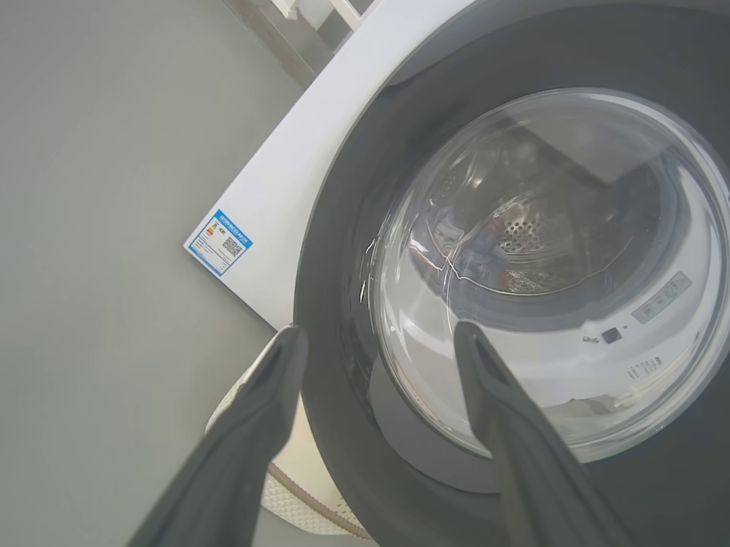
please estimate depth for point <290, 227>
Tell me briefly.
Answer:
Looks like 0.537 m.
Which sits closer to the camera, point <519, 337> or point <205, 51>, in this frame? Tell me briefly.
Answer:
Point <519, 337>.
Which one is more in the foreground, point <559, 351> or point <682, 253>? Answer in a sentence.
Answer:
Pretty sure it's point <682, 253>.
What depth does the camera see point <39, 224> at? Answer in a sentence.
Answer:
It's roughly 0.507 m from the lens.
depth of point <55, 71>
Tell me briefly.
Answer:
0.631 m from the camera.
